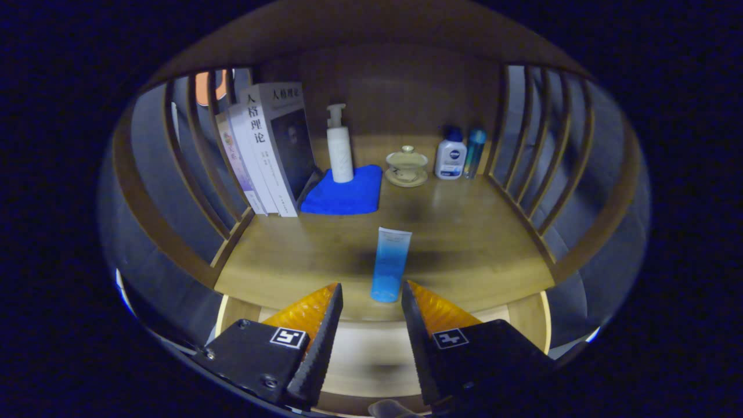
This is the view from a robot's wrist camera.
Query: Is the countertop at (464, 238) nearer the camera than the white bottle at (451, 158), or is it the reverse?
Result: countertop
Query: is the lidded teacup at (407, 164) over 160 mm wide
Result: no
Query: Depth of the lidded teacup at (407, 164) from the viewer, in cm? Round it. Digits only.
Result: 33
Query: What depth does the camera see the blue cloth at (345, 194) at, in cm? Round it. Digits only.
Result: 33
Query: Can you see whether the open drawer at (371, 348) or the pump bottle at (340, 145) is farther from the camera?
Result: pump bottle
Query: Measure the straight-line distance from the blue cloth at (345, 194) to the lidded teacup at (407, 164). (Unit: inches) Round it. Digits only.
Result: 5
